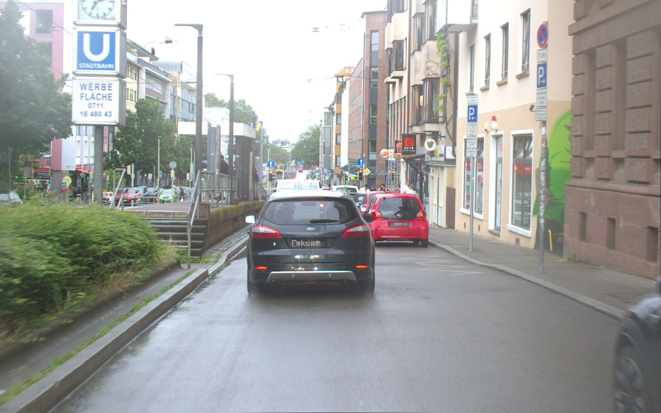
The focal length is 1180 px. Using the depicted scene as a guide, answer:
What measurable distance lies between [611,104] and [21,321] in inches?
562

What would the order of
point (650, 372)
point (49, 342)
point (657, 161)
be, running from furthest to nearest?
point (657, 161) > point (49, 342) > point (650, 372)

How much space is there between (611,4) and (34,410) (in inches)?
665

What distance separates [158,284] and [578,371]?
25.3 ft

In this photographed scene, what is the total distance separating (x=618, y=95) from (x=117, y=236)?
10.8 metres

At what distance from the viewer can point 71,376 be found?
886cm

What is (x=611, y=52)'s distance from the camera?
21.8 meters

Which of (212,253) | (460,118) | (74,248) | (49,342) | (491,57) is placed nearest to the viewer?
(49,342)

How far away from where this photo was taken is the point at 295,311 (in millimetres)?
14850

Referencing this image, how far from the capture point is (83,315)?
1152 centimetres

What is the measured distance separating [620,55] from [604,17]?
1298 mm

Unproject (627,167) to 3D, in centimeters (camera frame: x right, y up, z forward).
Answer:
(535, 62, 2111)

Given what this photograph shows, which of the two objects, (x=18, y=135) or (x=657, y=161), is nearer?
(x=657, y=161)

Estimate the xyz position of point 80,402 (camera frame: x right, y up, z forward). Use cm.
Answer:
(-182, -146, 865)

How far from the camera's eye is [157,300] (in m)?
14.0

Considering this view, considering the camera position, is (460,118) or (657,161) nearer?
(657,161)

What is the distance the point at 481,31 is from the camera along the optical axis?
39.7m

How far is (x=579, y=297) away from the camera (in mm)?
15782

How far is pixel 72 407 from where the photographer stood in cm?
823

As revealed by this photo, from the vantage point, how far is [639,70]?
65.5 ft

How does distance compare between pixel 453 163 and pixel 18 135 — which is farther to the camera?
pixel 18 135

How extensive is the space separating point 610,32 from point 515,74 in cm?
1181

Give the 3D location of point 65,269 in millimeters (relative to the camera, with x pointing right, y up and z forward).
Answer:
(-2497, -632, 11210)
